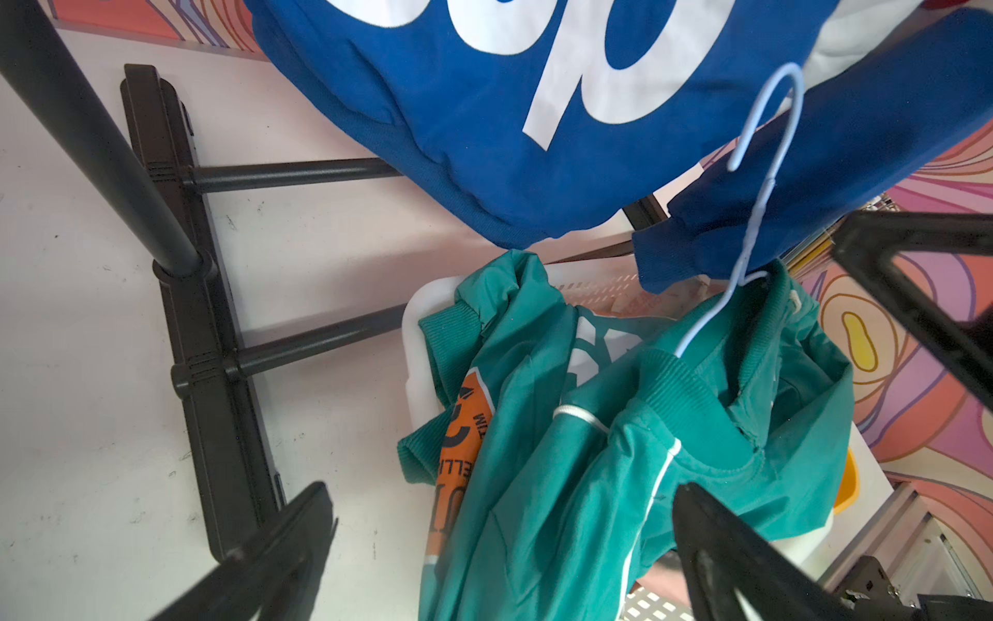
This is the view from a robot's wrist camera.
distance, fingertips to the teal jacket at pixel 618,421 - 7.1 cm.
